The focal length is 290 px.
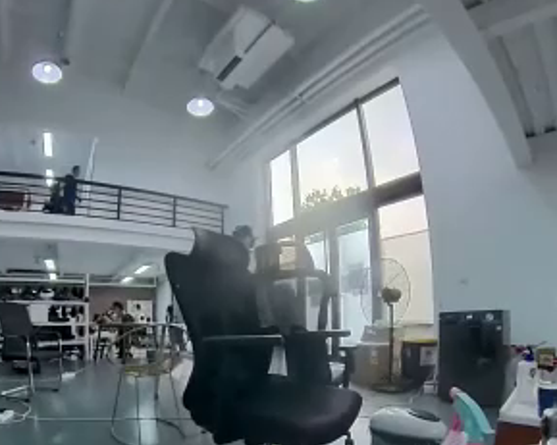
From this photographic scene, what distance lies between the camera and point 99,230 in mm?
4802

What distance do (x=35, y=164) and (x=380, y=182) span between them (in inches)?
310.37

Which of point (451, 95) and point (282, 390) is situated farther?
point (451, 95)

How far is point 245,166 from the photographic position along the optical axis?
23.136ft

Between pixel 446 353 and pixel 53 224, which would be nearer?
pixel 446 353

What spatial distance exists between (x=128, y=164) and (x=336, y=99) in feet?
14.342

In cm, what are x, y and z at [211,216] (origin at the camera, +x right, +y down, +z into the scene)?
(-155.4, -17.4, 686.0)

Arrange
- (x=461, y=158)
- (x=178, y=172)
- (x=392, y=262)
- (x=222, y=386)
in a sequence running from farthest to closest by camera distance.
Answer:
(x=178, y=172) > (x=392, y=262) > (x=461, y=158) > (x=222, y=386)

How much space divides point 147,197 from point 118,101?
2245 mm

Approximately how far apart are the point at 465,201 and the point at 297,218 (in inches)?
121.43

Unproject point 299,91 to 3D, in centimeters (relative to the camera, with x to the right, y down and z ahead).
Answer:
(41.3, -234.3, 541.9)

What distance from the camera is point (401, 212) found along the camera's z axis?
4381mm

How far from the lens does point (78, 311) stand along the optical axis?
4.499 meters

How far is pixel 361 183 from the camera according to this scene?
498.4cm

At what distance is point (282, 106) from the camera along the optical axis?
5702 millimetres

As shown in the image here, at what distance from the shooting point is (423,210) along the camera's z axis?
412.7cm

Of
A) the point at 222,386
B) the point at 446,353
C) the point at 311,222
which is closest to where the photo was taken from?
the point at 222,386

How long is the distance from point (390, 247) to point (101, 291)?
5.914m

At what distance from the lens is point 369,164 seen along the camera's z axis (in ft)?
16.101

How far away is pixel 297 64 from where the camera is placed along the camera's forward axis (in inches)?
226.23

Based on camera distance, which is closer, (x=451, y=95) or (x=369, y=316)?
(x=451, y=95)

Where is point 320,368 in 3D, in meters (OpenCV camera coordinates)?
(0.225, 0.678, 1.274)

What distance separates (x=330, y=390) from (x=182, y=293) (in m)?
0.687
